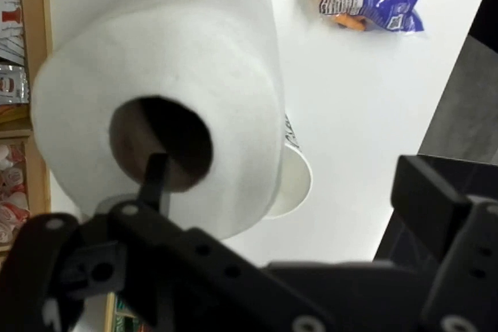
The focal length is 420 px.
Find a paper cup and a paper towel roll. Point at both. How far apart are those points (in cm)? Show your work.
Paper cup: at (296, 172), depth: about 38.6 cm
Paper towel roll: at (161, 83), depth: about 14.5 cm
Difference across the image: about 11.5 cm
Depth difference = 38.6 - 14.5 = 24.1 cm
Distance = sqrt(difference across the image^2 + depth difference^2) = sqrt(11.5^2 + 24.1^2) = 26.7 cm
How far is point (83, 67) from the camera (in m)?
0.15
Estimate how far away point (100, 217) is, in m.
0.12
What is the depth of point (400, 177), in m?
0.16
